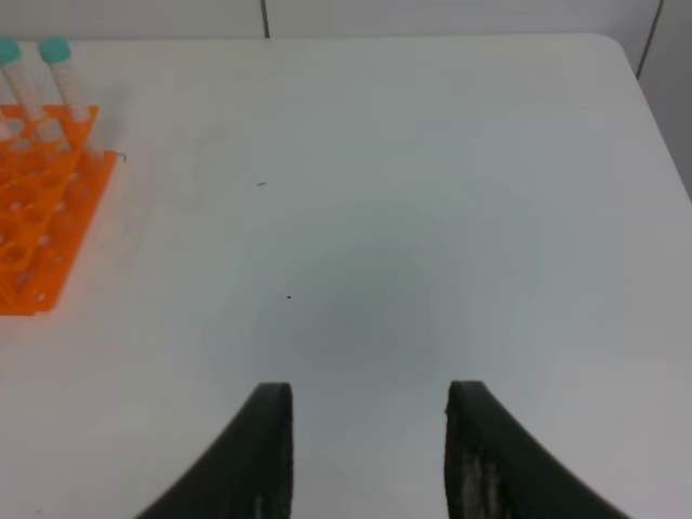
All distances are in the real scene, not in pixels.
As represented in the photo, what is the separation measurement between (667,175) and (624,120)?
0.08 metres

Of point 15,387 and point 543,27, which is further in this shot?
point 543,27

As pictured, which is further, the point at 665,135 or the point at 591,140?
the point at 665,135

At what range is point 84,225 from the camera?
512mm

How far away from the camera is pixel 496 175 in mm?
548

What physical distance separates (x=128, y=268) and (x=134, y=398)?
113mm

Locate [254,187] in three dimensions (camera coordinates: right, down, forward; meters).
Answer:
(-0.075, -0.064, 0.546)

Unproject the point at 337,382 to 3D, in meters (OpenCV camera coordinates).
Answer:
(-0.004, 0.076, 0.422)

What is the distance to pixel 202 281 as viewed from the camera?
0.48 m

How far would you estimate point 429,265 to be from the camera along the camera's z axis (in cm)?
48.6

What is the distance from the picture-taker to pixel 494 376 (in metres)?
0.42

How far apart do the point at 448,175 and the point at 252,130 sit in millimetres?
184

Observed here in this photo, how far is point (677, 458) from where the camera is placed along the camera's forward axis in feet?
1.26

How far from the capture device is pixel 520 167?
0.55 metres

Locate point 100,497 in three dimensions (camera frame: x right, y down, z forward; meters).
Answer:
(-0.140, 0.134, 0.377)

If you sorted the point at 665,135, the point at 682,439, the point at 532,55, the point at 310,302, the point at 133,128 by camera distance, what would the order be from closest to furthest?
the point at 682,439, the point at 310,302, the point at 133,128, the point at 532,55, the point at 665,135

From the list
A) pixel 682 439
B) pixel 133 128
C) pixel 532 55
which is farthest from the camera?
pixel 532 55

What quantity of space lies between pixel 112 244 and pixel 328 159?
192 mm

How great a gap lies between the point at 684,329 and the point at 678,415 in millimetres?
69

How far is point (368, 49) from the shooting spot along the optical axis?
0.68 m

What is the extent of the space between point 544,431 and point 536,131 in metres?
0.29

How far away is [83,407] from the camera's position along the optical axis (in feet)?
1.36

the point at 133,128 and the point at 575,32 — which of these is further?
the point at 575,32
